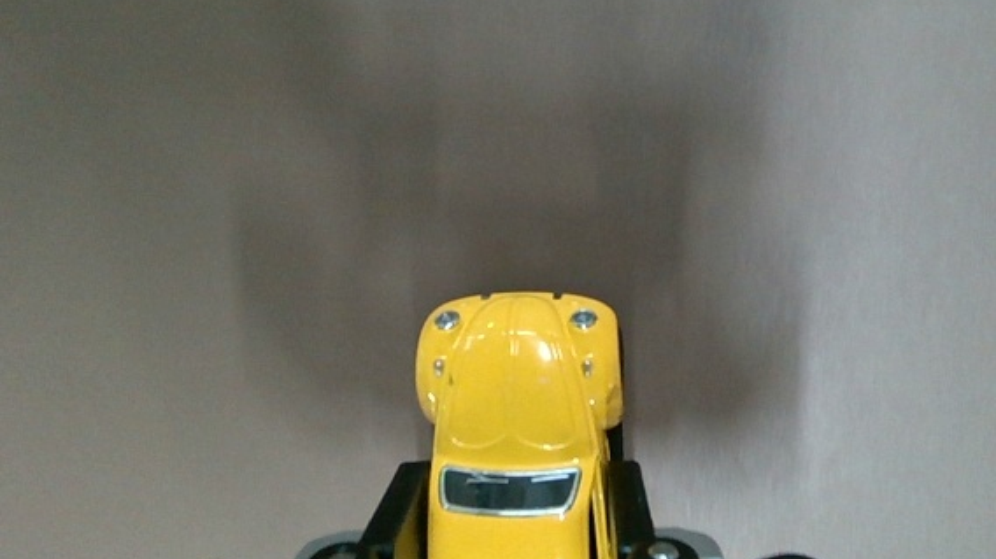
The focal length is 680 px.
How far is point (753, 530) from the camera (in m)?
0.166
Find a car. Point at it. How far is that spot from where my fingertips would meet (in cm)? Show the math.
Where the fingertips would meet: pixel (520, 493), depth ≈ 16.4 cm
Car: pixel (519, 382), depth ≈ 14.3 cm
Forward = object depth - fingertip depth = 14.3 - 16.4 = -2.1 cm
Right of the fingertips ≈ 0.1 cm
Down from the fingertips ≈ -3.1 cm
Total distance = sqrt(forward^2 + right^2 + down^2) = sqrt((-2.1)^2 + 0.1^2 + (-3.1)^2) = 3.7 cm
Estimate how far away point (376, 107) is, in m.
0.168
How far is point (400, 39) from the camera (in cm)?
16.6
